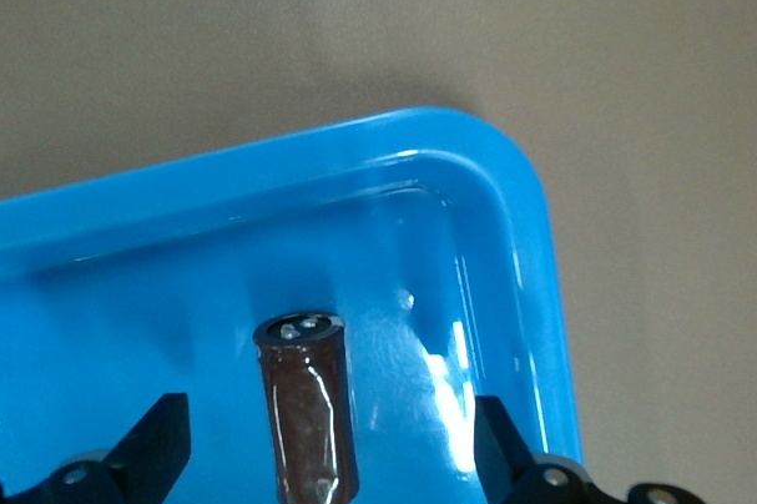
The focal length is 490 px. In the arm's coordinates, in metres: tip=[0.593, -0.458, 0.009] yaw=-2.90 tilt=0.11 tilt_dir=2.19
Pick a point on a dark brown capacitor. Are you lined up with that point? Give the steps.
Dark brown capacitor: pixel (308, 427)
Going straight down, the gripper lands at: (331, 421)
Offset right in the picture ≈ -0.007 m
Offset up in the picture ≈ 0.006 m
Picture right, in the arm's axes = (cos(yaw), sin(yaw)) = (cos(-2.90), sin(-2.90)) = (-0.971, -0.239)
Picture up, in the arm's axes = (-sin(yaw), cos(yaw)) = (0.239, -0.971)
Move = offset right · picture right + offset up · picture up = -0.007 · (-0.971, -0.239) + 0.006 · (0.239, -0.971) = (0.008, -0.004) m
New position = tip + move = (0.593, -0.458) + (0.008, -0.004) = (0.601, -0.462) m
Length of the move = √(0.008² + (-0.004)²) = 0.009 m
Lined up (within 0.02 m)? 0.009 < 0.02, so yes
